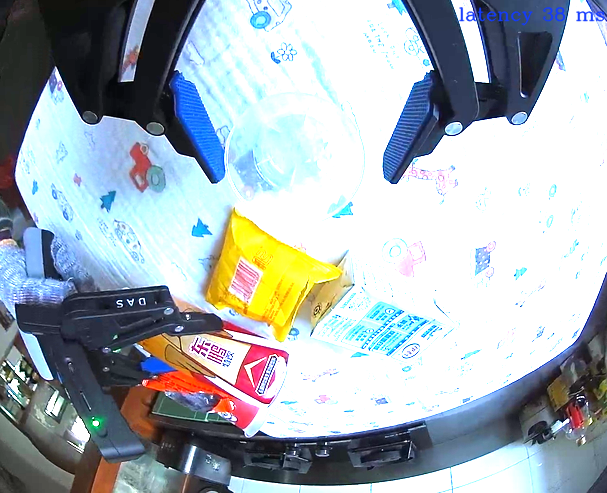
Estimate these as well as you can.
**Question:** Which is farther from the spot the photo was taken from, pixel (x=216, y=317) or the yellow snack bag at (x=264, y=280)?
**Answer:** Pixel (x=216, y=317)

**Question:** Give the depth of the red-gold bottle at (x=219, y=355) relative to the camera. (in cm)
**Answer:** 19.0 centimetres

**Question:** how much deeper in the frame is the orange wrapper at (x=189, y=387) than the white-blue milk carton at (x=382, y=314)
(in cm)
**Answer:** 4.0 centimetres

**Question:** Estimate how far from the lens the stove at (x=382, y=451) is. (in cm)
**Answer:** 57.3 centimetres

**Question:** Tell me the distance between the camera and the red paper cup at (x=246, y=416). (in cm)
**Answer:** 24.1 centimetres

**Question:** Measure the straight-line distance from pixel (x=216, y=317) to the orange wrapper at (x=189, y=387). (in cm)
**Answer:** 9.7 centimetres

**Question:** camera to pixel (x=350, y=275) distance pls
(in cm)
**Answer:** 16.9 centimetres

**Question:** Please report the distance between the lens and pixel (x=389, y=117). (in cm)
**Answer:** 13.7 centimetres

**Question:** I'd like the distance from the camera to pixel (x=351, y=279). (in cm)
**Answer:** 16.5 centimetres

